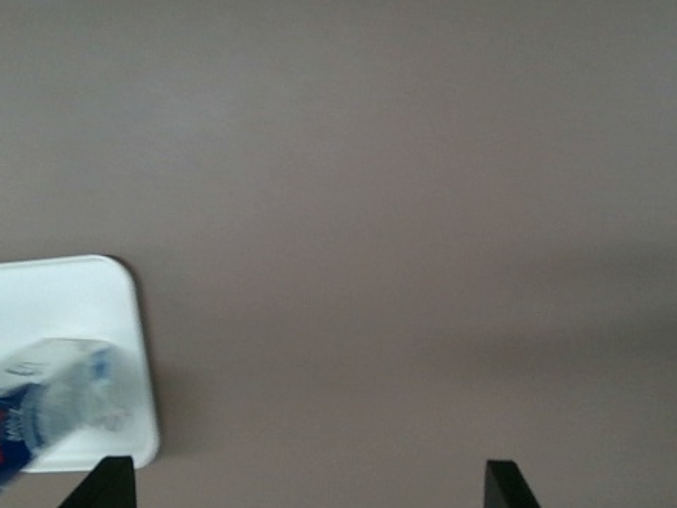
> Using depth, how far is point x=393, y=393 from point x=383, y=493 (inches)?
4.1 inches
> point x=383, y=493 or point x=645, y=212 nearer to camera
Point x=645, y=212
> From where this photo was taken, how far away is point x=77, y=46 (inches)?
21.8 inches
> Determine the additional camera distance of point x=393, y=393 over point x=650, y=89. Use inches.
2.9 inches
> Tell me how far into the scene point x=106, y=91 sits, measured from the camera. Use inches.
21.9 inches
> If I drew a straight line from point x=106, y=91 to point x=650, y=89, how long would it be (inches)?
18.9 inches
